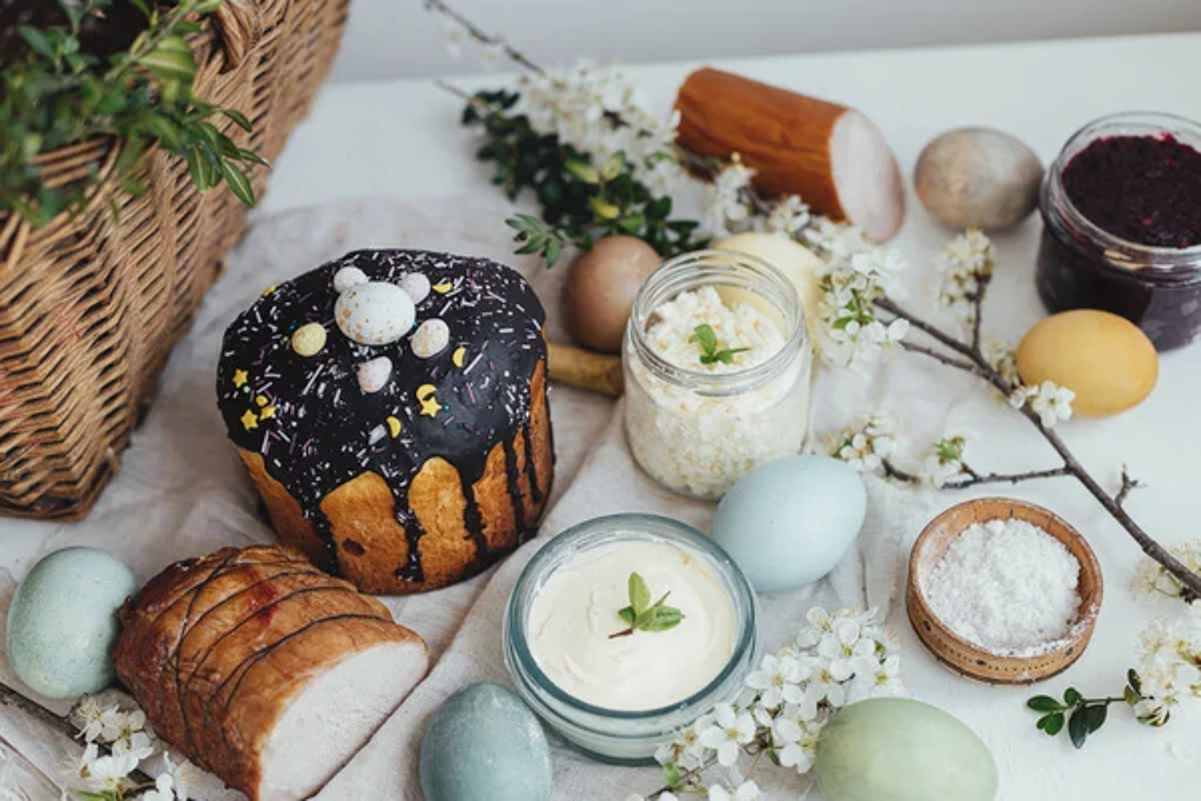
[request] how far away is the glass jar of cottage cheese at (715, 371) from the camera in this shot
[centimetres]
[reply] 79.7
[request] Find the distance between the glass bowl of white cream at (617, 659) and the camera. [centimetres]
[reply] 74.0
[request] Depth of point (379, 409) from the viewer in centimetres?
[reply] 75.8
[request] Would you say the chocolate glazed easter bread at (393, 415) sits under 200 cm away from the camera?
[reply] Yes
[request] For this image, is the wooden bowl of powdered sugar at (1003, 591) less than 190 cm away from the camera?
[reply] Yes
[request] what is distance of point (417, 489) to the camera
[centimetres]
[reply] 76.9
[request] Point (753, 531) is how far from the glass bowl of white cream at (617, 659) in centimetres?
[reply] 7.5
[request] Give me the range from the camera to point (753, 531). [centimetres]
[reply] 77.4
